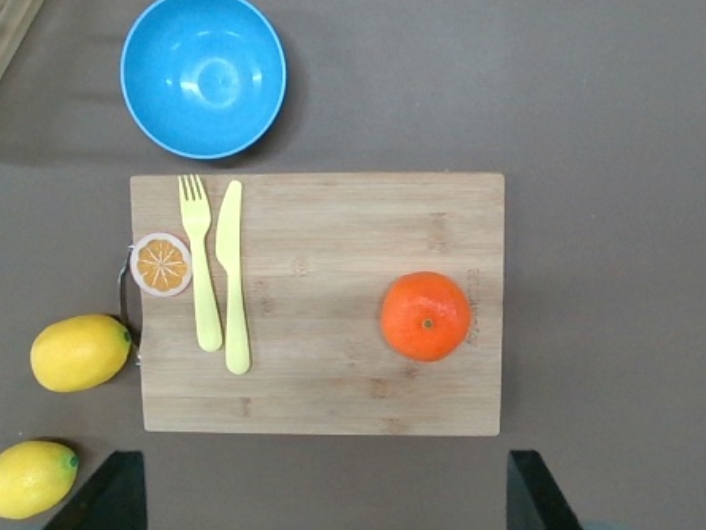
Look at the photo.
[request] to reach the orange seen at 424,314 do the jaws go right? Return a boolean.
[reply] True
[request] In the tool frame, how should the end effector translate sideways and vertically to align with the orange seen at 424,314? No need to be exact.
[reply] 6 cm right, then 3 cm down
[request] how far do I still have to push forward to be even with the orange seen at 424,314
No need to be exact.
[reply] Around 32 cm
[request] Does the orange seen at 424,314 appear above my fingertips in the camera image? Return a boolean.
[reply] True
